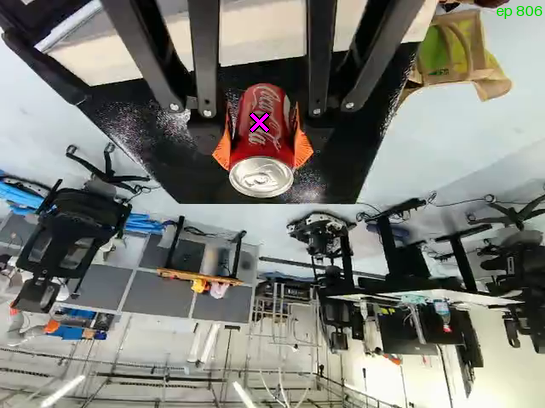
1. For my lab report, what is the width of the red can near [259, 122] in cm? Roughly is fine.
4 cm
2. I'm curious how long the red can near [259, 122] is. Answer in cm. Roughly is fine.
11 cm
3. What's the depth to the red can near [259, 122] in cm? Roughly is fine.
17 cm
